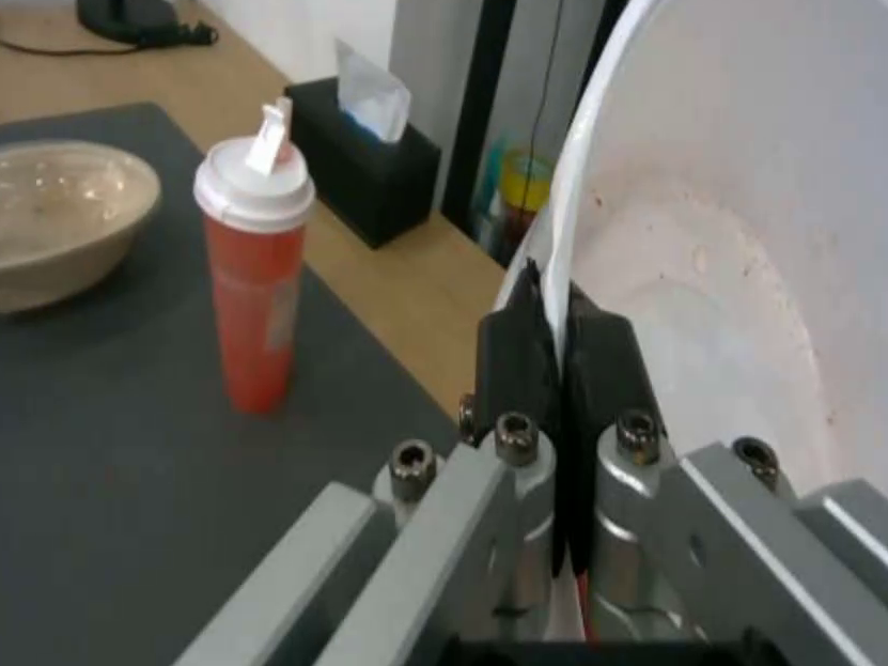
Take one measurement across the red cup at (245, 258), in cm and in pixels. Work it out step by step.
Real span ≈ 18.5 cm
Edge pixels: (228, 393), (256, 172)
Apparent span = sqrt((256 - 228)^2 + (393 - 172)^2) = 223 px
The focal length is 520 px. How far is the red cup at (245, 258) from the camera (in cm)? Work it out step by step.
Depth = focal length * real span / apparent span = 520 * 18.5 / 223 = 43.1 cm
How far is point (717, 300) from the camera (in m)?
0.211
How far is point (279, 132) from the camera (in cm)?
42.2
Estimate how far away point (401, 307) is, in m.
0.680
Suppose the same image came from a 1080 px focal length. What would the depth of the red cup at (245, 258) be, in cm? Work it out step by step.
Depth = focal length * real span / apparent span = 1080 * 18.5 / 223 = 89.6 cm
